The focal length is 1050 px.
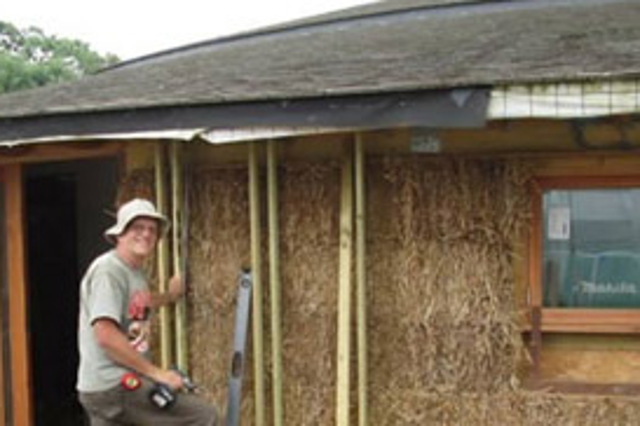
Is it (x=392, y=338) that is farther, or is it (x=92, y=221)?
(x=92, y=221)

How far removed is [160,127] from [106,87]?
6.19ft

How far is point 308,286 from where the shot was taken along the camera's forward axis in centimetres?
565

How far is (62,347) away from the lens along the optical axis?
30.3ft

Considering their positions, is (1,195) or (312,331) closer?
(312,331)

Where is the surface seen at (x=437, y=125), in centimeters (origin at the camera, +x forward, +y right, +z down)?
(473, 51, -39)

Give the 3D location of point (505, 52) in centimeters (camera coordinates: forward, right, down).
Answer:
(587, 100, -87)

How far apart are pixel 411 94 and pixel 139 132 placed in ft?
4.70

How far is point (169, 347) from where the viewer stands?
5.89m

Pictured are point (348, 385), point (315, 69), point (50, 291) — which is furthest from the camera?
point (50, 291)

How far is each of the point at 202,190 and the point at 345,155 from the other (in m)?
1.00

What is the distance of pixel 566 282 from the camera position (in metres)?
5.49

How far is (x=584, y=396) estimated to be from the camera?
529cm

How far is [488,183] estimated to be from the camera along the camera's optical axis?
17.8 feet

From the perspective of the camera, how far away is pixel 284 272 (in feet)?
18.7

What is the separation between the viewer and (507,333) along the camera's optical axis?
5.38 meters

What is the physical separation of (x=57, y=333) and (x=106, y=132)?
4255 millimetres

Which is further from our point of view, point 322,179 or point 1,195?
point 1,195

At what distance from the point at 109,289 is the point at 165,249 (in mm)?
932

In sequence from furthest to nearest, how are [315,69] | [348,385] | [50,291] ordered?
[50,291]
[315,69]
[348,385]

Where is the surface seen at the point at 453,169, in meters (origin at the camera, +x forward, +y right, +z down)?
(5.47, 0.68, -0.22)

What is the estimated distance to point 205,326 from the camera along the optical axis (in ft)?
19.2

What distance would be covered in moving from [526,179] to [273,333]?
1535 millimetres
